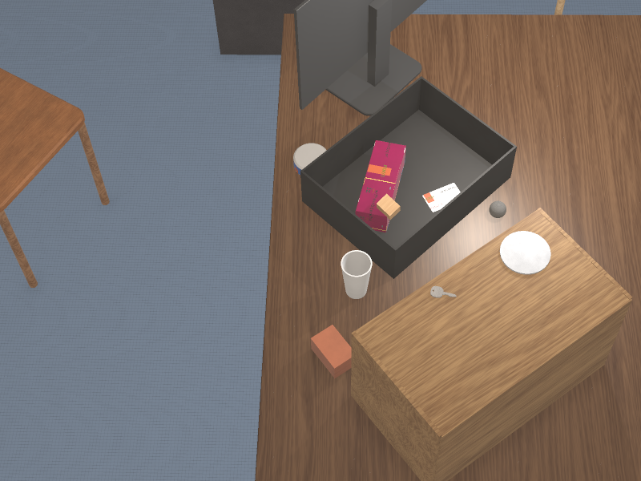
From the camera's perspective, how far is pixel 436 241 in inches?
100.50

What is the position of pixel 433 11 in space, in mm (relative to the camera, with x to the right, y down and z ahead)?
(428, -871, 4233)

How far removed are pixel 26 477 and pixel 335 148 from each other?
4.752 ft

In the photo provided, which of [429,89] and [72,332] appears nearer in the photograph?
[429,89]

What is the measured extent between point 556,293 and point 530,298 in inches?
2.09

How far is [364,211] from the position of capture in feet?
8.273

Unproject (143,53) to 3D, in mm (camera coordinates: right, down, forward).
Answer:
(-659, -698, 4150)

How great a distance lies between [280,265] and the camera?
2.529 meters

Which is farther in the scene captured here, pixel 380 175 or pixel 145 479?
pixel 145 479

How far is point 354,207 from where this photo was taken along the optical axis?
8.556 ft

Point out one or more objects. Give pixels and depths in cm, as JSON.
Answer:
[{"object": "coaster", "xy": [525, 252], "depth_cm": 219.9}, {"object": "card", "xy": [441, 196], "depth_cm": 261.8}]

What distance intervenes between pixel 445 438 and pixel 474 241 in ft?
2.161

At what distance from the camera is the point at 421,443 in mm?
2112

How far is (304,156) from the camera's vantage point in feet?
8.698

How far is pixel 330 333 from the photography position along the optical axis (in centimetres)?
237.7

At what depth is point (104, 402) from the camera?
338.3 centimetres

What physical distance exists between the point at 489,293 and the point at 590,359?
290mm

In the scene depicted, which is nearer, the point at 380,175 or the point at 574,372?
the point at 574,372
